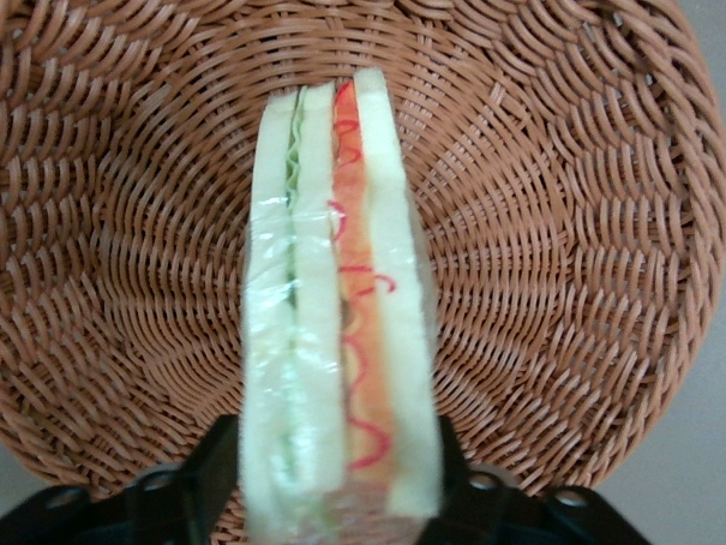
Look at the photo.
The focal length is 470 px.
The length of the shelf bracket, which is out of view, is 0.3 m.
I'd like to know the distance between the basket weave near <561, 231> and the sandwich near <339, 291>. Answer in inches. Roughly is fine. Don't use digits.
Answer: Five inches.
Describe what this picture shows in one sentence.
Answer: A gripper with black jaws holds a plastic-wrapped sandwich, possibly a toy, over a round brown wicker basket.
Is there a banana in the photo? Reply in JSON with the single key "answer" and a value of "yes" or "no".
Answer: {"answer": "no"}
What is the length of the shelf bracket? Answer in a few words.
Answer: 0.3 m
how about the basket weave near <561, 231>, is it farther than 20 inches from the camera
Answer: No.
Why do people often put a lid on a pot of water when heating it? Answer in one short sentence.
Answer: A lid traps heat so the water boils faster.
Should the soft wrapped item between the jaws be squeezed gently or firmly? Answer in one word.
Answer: Gently
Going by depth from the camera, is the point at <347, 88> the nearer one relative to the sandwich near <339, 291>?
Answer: No.
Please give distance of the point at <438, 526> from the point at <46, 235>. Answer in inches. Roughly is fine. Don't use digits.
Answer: Seven inches.
